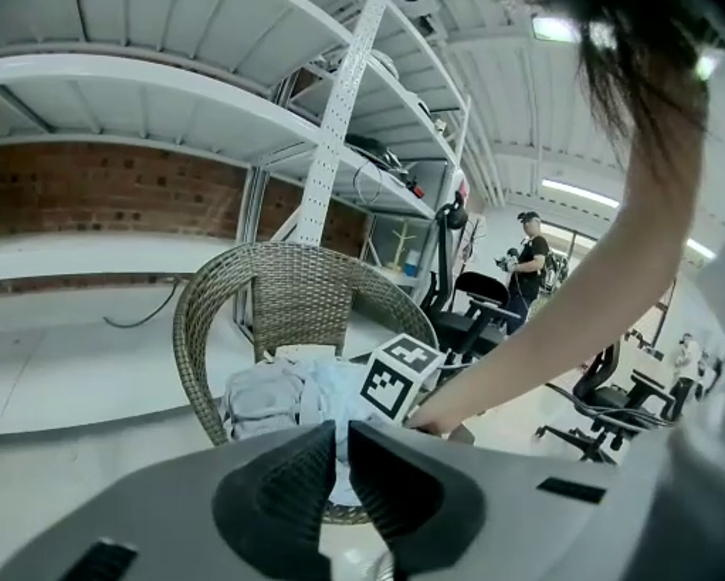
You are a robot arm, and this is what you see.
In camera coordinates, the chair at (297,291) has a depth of 52.0 centimetres.
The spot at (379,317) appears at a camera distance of 169.2 centimetres.
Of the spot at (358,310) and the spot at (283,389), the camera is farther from the spot at (358,310).
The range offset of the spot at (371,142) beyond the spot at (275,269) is 47.4 centimetres.
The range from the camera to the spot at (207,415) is 18.9 centimetres.
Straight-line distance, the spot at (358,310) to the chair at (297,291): 132.3 centimetres.
